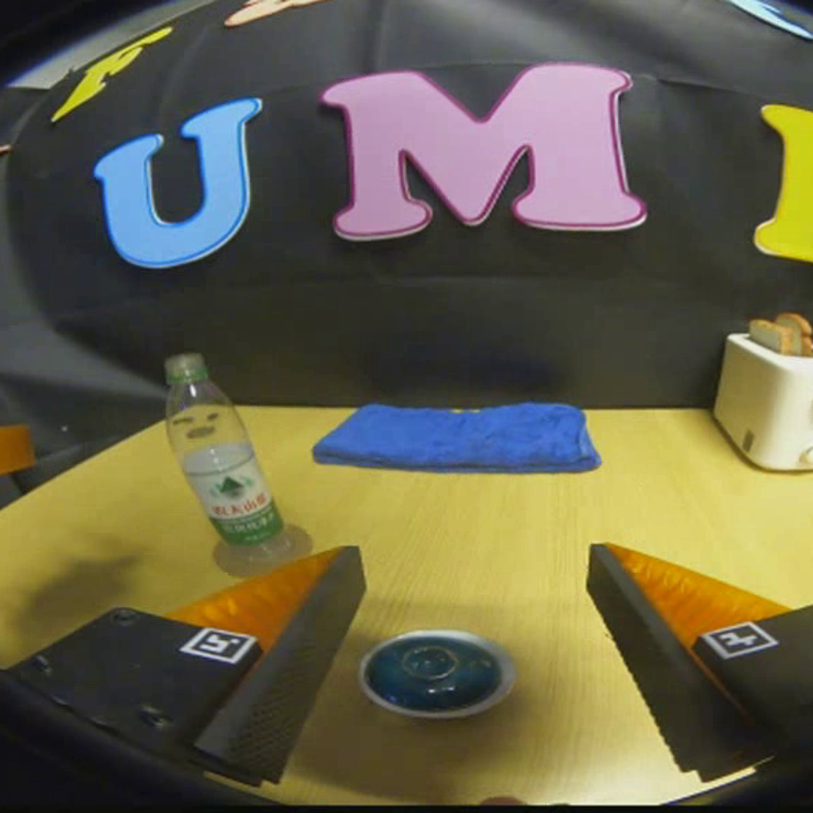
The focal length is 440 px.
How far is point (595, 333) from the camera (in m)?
0.628
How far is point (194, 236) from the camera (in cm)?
57.9
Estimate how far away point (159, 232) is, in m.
0.572
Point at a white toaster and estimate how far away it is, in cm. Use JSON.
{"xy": [790, 394], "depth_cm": 41.4}
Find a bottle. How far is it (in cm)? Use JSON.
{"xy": [203, 429], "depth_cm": 29.5}
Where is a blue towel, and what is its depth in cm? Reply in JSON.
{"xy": [503, 438], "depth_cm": 58.2}
